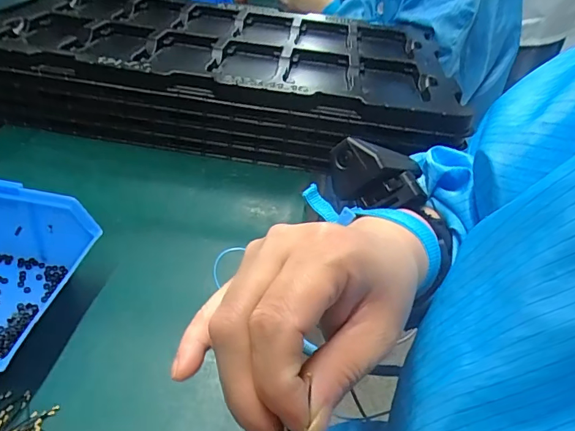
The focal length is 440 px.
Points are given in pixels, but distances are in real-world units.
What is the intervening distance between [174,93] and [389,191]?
0.285 metres

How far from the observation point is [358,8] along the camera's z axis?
2.613ft

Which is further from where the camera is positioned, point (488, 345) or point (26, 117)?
point (26, 117)

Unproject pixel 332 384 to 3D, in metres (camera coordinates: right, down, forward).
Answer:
(0.015, 0.057, 0.149)

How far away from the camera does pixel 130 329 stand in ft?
0.987

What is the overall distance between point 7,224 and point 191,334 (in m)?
0.218

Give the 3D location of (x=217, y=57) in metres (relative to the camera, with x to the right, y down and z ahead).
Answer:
(-0.085, -0.189, 0.529)

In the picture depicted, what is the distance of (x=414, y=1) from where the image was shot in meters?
0.729

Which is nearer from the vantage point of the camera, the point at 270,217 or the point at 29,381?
the point at 29,381

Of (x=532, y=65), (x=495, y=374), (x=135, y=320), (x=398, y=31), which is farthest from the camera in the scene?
(x=532, y=65)

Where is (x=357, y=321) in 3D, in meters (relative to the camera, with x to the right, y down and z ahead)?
(0.026, 0.039, 0.166)

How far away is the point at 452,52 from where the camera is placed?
28.84 inches

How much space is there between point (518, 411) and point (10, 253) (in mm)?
341

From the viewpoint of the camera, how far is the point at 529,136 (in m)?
0.219

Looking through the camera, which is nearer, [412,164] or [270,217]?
[412,164]

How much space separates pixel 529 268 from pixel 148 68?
39.6 cm

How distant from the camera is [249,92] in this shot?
1.476 feet

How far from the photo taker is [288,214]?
42.6cm

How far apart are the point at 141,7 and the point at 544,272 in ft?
2.191

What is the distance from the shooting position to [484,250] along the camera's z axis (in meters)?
0.209

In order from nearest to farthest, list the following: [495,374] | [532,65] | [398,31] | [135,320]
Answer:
[495,374]
[135,320]
[398,31]
[532,65]

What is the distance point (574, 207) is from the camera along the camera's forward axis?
17.8cm

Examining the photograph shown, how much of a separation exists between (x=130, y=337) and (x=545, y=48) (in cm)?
163.1
